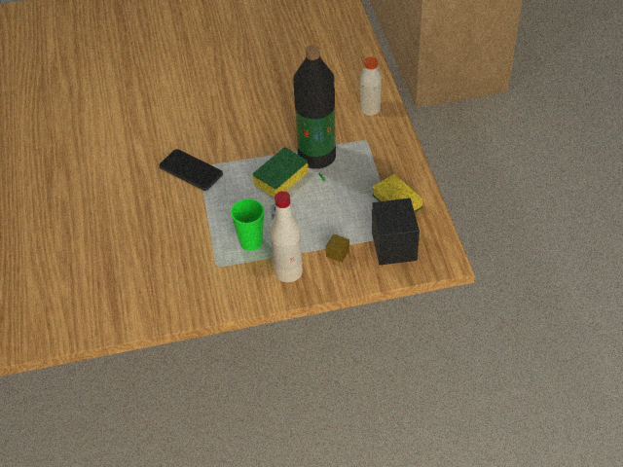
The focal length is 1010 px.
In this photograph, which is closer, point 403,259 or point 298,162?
point 403,259

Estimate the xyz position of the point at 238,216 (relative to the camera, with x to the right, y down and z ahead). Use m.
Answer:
(-0.155, -0.036, 2.127)

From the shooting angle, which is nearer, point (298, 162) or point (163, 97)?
point (298, 162)

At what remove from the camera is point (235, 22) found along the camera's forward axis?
265.6cm

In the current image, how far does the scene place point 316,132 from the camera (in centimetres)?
221.4

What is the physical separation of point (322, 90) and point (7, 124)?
81.6 centimetres

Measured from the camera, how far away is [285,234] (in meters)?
1.98

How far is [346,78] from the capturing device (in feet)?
8.20

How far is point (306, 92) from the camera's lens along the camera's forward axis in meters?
2.13

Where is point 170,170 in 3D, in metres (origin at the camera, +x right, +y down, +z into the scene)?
(-0.321, -0.143, 2.301)

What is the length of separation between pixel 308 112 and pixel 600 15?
2.29 metres

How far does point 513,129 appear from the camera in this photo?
3.64 metres

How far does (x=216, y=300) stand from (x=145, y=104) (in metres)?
0.63

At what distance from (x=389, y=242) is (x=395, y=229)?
0.03 metres

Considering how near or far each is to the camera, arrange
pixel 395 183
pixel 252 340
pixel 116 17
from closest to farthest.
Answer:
pixel 395 183 → pixel 116 17 → pixel 252 340

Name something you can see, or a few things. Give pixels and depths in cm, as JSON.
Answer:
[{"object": "bottle", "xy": [370, 88], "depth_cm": 234.5}, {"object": "block", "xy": [337, 248], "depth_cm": 209.9}]

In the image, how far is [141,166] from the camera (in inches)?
91.51

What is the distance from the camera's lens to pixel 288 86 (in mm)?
2488
